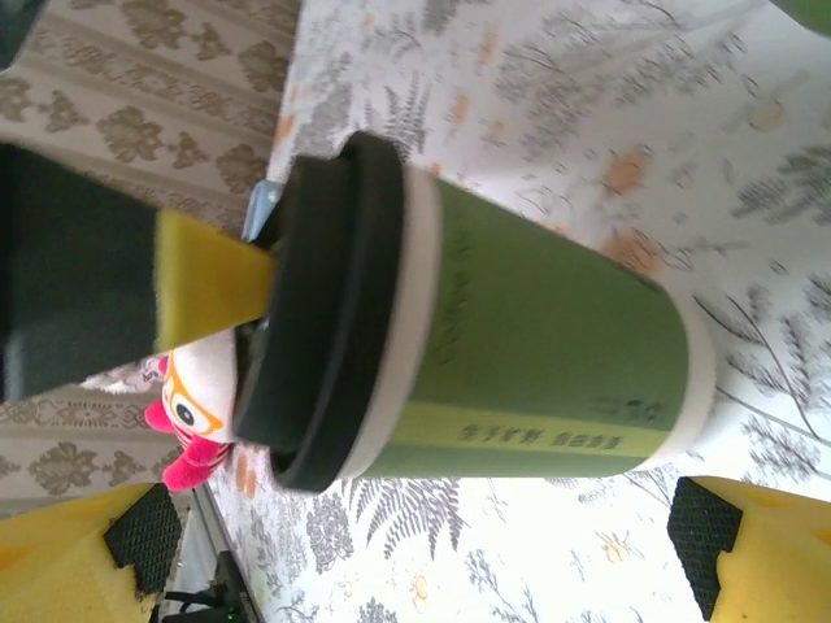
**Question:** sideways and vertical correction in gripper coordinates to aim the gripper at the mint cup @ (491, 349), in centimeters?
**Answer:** In the end effector's frame, pointing the fingers straight at the mint cup @ (491, 349) calls for a shift of 1.3 centimeters right and 2.2 centimeters up.

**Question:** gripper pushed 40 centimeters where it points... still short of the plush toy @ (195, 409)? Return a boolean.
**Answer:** false

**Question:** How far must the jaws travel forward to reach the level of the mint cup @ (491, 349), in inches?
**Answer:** About 0.7 inches, forward only.

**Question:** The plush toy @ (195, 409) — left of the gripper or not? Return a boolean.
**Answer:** true

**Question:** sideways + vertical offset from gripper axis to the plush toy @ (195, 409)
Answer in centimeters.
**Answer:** Move the gripper 20.3 centimeters left and 20.4 centimeters down.

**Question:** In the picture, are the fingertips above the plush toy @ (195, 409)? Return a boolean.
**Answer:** False.

